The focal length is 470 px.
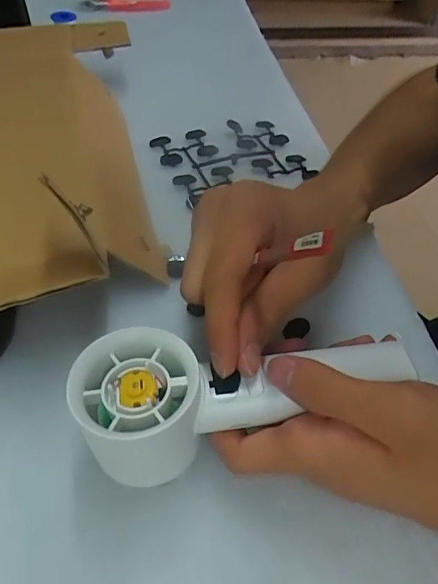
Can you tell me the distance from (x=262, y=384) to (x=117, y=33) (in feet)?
1.380

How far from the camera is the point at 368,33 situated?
232.3 cm

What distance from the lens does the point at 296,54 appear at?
7.162 ft

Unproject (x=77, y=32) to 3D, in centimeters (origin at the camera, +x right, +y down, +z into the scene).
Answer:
(-13.5, -24.7, 44.3)

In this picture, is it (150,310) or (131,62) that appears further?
(131,62)

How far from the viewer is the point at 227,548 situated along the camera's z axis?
21.2 centimetres

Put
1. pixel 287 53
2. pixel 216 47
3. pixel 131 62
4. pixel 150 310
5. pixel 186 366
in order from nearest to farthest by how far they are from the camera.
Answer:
pixel 186 366 → pixel 150 310 → pixel 131 62 → pixel 216 47 → pixel 287 53

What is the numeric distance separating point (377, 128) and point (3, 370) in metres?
0.294

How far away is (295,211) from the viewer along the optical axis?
0.229 metres

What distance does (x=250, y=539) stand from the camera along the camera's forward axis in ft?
0.702

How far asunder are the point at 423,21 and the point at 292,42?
61.8 centimetres

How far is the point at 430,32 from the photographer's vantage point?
226.6cm

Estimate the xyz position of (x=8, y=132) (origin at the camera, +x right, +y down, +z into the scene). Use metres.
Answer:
(-0.216, -0.164, 0.480)

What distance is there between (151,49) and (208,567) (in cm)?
72.7

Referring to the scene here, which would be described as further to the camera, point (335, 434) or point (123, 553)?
point (123, 553)

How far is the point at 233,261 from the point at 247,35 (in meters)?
0.795

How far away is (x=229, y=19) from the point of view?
805mm

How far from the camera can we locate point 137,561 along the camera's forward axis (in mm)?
209

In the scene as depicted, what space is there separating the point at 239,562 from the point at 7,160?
1.501ft

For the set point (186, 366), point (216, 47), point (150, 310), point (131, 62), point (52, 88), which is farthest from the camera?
point (216, 47)

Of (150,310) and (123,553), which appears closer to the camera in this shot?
(123,553)

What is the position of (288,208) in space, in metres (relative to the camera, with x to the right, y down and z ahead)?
(0.034, -0.040, 0.225)

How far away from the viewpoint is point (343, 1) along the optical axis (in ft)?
8.019
